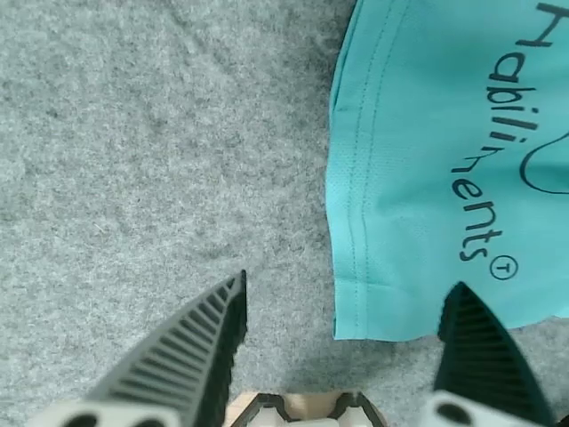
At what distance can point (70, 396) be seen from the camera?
0.718 feet

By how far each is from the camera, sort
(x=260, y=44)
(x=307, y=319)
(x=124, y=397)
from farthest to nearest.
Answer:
(x=307, y=319)
(x=260, y=44)
(x=124, y=397)

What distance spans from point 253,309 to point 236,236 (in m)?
0.042

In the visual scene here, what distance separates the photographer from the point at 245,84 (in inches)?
5.88

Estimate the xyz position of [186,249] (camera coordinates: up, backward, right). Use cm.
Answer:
(-1.7, -18.3, -4.0)

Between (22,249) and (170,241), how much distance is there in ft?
0.214

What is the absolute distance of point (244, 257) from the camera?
18.6 centimetres

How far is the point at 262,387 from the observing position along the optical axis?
0.740 ft

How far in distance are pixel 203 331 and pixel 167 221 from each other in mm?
86

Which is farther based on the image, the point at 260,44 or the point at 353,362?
the point at 353,362

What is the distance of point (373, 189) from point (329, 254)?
0.039 metres

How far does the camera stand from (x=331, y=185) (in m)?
0.169

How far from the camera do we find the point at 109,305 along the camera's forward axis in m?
0.194

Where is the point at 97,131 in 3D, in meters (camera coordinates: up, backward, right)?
(0.031, -0.158, -0.069)

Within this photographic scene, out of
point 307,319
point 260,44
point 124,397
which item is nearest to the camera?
point 124,397

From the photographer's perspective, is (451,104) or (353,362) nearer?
(451,104)

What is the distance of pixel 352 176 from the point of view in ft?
0.543

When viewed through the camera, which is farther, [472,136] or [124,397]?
[472,136]

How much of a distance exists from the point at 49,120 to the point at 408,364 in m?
0.209

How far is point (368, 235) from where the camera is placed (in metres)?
0.177

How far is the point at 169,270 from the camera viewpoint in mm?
187

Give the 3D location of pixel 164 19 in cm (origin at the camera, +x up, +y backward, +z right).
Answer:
(6.5, -13.7, -3.8)
